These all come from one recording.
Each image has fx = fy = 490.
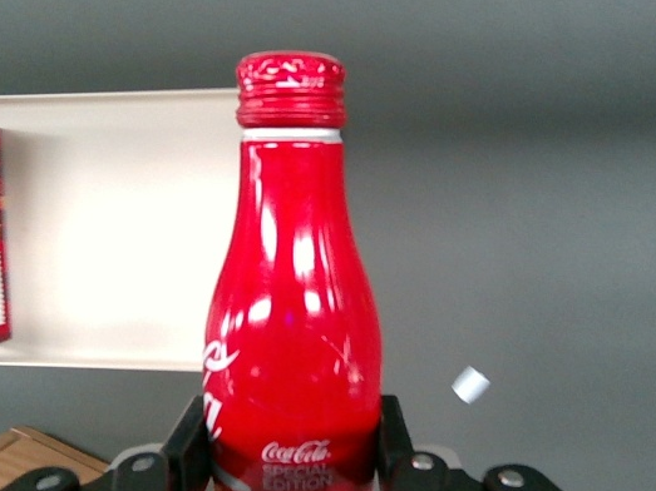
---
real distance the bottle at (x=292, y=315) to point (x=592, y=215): 16.8 inches
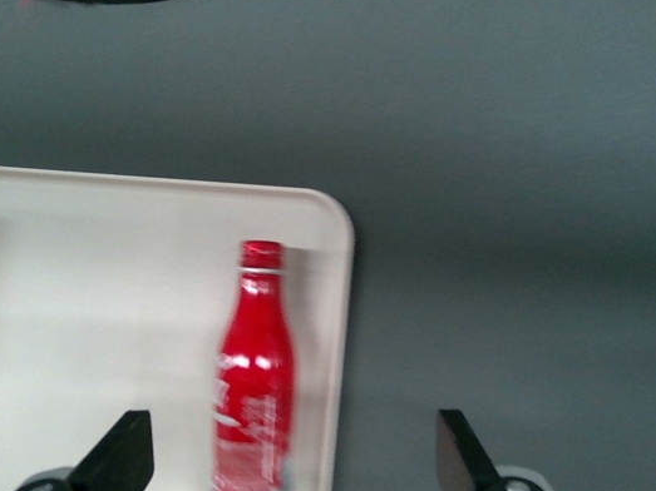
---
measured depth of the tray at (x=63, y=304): 14.2 inches
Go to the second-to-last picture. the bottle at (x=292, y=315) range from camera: 4.2 inches
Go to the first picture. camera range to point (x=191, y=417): 5.2 inches
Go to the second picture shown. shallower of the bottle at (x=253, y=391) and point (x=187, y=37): the bottle at (x=253, y=391)
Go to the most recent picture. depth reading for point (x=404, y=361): 13.4 inches
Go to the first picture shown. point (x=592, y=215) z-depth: 17.6 inches
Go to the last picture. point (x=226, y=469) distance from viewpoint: 12.0 inches
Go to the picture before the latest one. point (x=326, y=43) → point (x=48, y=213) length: 12.6 inches
